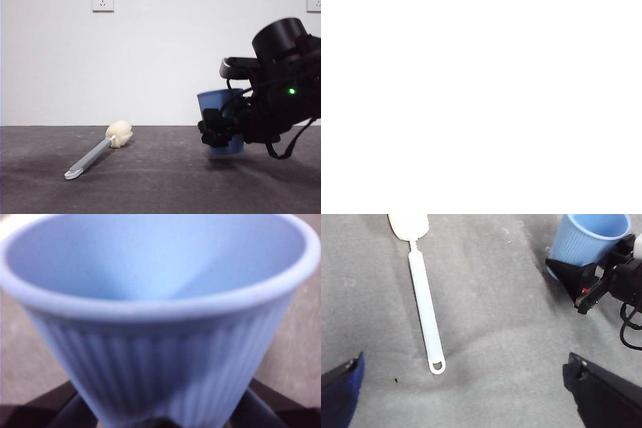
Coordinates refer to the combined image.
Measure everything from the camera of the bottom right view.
<question>How far does the brush near x=422, y=299 sit to either side of the jaws?
A: right: 5.5cm B: left: 5.5cm</question>
<answer>B</answer>
<question>Along the gripper's forward direction, how far do the fingertips have left to the brush near x=422, y=299?
A: 69.4cm B: 34.7cm C: 24.5cm D: 49.1cm</question>
<answer>C</answer>
